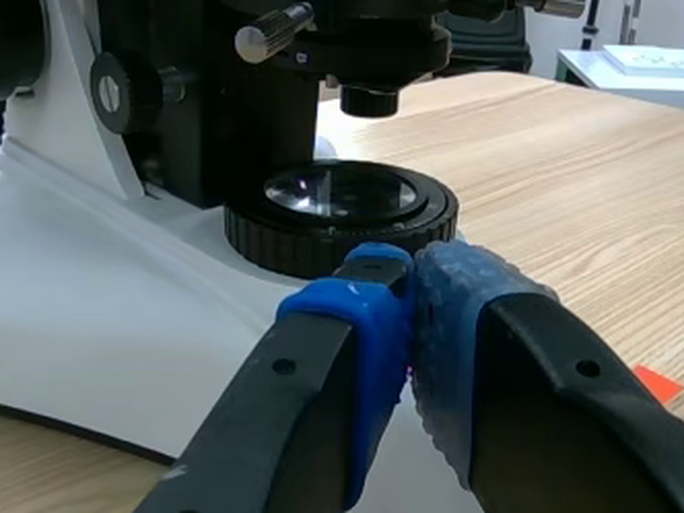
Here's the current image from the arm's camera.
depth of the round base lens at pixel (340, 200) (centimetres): 21.6
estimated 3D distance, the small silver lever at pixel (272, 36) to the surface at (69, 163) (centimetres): 13.9
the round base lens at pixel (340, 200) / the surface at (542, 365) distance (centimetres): 12.9
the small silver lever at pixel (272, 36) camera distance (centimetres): 15.6
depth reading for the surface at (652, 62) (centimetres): 197.4
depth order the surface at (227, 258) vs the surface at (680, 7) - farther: surface at (680, 7)
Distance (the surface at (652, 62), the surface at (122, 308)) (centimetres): 198.9
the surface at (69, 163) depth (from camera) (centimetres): 27.1
